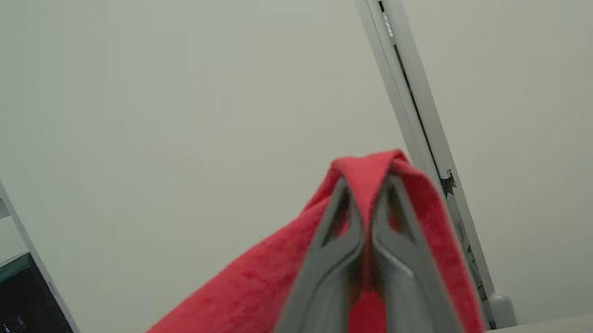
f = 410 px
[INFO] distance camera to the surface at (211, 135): 85.7 cm
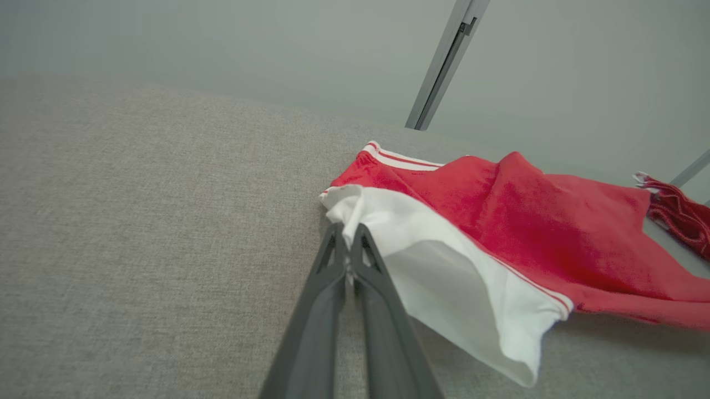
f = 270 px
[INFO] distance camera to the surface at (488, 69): 63.7 cm
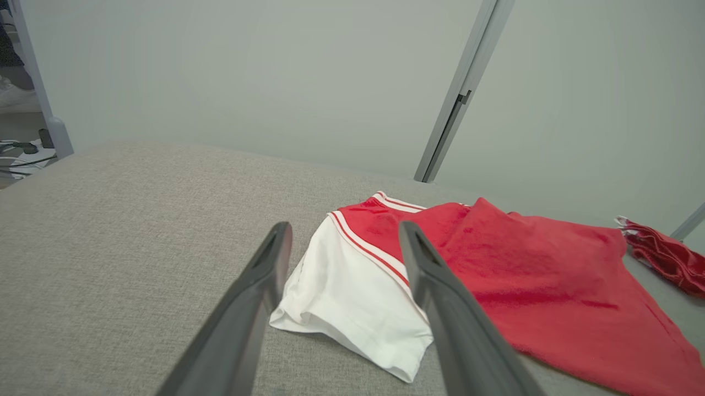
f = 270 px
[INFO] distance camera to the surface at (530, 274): 25.6 cm
